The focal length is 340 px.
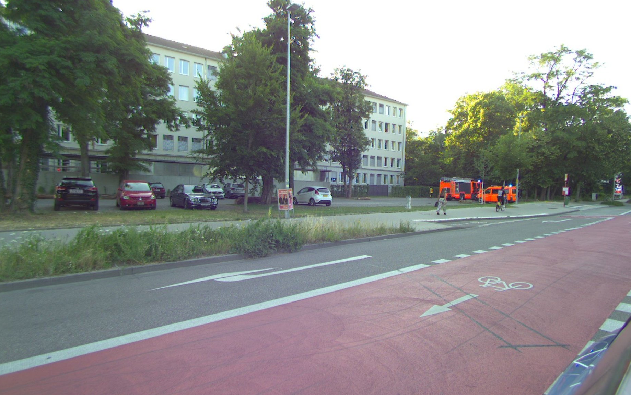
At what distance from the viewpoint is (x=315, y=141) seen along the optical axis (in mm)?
22524

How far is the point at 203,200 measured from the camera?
63.4ft

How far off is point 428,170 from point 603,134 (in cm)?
2504

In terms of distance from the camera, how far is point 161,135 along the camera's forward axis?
140 ft

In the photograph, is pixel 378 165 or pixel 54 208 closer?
pixel 54 208

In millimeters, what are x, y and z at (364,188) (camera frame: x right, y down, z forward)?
(7163, -1214, 49777)

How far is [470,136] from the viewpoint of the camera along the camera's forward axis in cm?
5970

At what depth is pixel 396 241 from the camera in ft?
34.1

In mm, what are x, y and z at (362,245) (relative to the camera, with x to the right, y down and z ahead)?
(1307, 1288, 9613)

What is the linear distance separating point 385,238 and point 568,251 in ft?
15.7

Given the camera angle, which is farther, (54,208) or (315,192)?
(315,192)

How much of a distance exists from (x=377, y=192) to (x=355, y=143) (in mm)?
13187

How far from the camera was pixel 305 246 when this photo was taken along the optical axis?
9039mm

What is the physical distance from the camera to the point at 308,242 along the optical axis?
364 inches

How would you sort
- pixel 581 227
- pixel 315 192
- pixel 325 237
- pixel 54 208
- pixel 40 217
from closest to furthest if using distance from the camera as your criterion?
pixel 325 237 < pixel 40 217 < pixel 581 227 < pixel 54 208 < pixel 315 192

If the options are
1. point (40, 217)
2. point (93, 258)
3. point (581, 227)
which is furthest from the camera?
point (581, 227)

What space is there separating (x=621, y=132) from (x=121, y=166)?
57672 millimetres

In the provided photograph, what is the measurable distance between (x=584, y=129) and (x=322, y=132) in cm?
4702

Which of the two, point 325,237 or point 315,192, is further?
point 315,192

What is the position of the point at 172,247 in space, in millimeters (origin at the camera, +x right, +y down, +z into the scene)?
(-3008, 1012, 7156)

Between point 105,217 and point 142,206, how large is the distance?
212 inches

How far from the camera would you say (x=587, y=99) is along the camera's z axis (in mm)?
47274

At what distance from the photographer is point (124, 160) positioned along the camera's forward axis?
30.5 m
